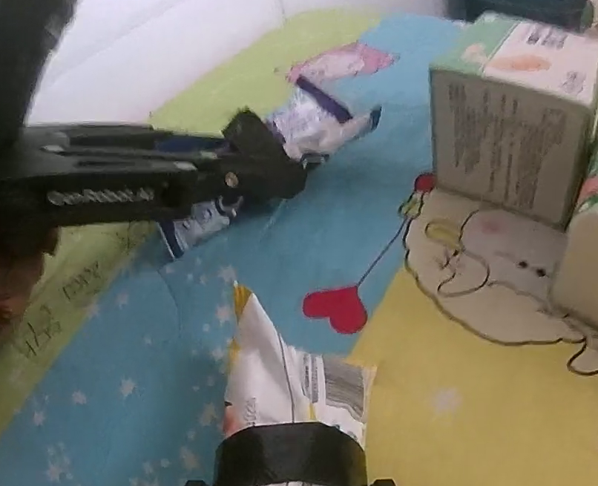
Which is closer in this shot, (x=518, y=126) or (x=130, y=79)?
(x=518, y=126)

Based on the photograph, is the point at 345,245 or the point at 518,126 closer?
the point at 518,126

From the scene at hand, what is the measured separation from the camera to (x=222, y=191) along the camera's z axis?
187 millimetres

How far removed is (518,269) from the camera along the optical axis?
0.560ft

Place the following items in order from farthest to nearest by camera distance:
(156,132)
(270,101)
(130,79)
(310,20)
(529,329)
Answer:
(310,20), (130,79), (270,101), (156,132), (529,329)

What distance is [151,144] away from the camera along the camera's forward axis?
217 millimetres

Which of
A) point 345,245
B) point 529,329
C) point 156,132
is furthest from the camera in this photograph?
point 156,132

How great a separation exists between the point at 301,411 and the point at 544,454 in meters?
0.084

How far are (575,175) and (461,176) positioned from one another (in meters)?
0.054

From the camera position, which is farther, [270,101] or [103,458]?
[270,101]

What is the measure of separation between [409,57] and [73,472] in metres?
0.345

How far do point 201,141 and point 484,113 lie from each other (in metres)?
0.128

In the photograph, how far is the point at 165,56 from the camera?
37.6 cm

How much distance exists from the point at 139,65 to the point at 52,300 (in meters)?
0.228

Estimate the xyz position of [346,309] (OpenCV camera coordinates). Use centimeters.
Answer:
(1.8, 2.6, 17.5)

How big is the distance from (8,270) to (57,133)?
6.3 cm

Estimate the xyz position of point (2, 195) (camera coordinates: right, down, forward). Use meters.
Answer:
(-0.092, -0.021, 0.123)

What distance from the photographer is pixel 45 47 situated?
0.424 feet

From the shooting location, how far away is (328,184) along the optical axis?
9.14 inches

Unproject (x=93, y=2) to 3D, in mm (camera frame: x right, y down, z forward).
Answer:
(-154, -204, 301)

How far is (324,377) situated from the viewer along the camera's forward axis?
0.119m

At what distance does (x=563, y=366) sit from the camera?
0.139m

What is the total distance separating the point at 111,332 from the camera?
7.79 inches
